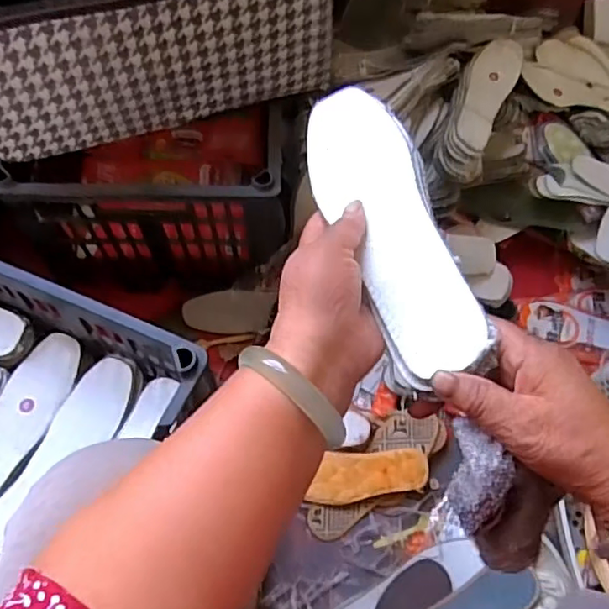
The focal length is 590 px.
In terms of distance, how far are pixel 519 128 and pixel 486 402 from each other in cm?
76.5

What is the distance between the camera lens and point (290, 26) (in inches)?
25.36

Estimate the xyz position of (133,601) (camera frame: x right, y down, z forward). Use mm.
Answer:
(-74, 129, 259)

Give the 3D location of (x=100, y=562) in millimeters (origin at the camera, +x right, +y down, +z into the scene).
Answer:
(-91, 116, 269)

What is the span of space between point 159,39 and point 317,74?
209 millimetres

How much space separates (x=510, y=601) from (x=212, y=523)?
55.3 centimetres

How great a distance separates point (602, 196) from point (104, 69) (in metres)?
0.703

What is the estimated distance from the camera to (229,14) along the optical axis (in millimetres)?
604

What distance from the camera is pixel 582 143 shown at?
915mm

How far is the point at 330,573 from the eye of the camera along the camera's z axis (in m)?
0.751

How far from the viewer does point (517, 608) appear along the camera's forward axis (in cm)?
68.0

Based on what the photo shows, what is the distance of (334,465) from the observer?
2.582 feet

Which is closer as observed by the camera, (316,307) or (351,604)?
(316,307)

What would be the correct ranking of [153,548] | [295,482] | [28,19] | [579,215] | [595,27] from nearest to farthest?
1. [153,548]
2. [295,482]
3. [28,19]
4. [579,215]
5. [595,27]

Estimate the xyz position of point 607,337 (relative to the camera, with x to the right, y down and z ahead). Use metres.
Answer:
(0.477, 0.052, 0.902)

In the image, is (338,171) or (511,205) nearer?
(338,171)

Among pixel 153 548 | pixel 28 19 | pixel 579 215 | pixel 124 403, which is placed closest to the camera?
pixel 153 548

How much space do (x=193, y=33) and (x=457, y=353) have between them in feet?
1.515

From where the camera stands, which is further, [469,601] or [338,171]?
[469,601]

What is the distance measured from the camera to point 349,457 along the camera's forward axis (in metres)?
0.790

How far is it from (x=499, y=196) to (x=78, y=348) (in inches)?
26.27

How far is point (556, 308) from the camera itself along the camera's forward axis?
3.043ft

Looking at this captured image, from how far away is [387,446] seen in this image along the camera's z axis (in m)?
0.808
